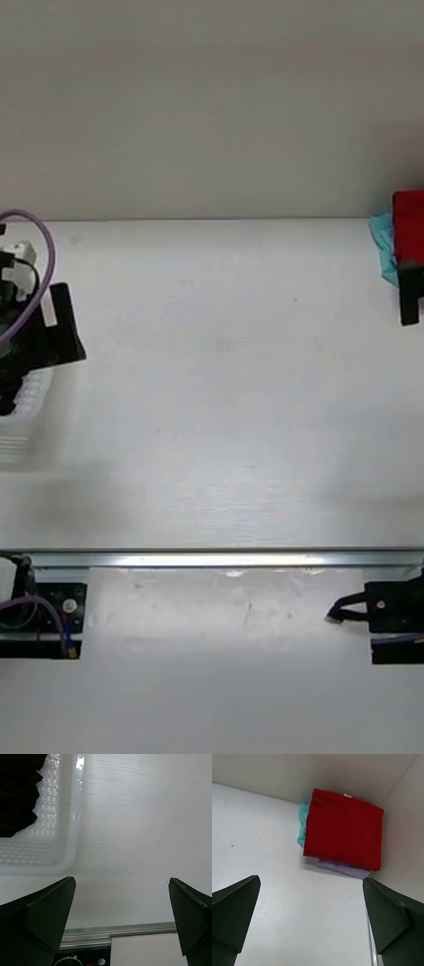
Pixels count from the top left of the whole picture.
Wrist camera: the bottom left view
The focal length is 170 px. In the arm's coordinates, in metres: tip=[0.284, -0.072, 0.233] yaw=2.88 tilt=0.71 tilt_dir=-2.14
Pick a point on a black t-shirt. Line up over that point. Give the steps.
Black t-shirt: at (11, 794)
Going straight down, the gripper lands at: (98, 847)
Offset right in the picture ~ -0.136 m
Offset up in the picture ~ 0.093 m
Picture right, in the arm's axes = (cos(yaw), sin(yaw)) = (cos(2.88), sin(2.88)) = (-0.966, 0.259)
Picture up, in the arm's axes = (-sin(yaw), cos(yaw)) = (-0.259, -0.966)
Move = offset right * picture right + offset up * picture up = -0.136 * (-0.966, 0.259) + 0.093 * (-0.259, -0.966) = (0.107, -0.125) m
Goal = tip + move = (0.284, -0.072) + (0.107, -0.125) = (0.391, -0.197) m
Distance to move = sqrt(0.107**2 + (-0.125)**2) = 0.165 m
Lined up before moving (within 0.02 m)? 0.165 >= 0.02, so no
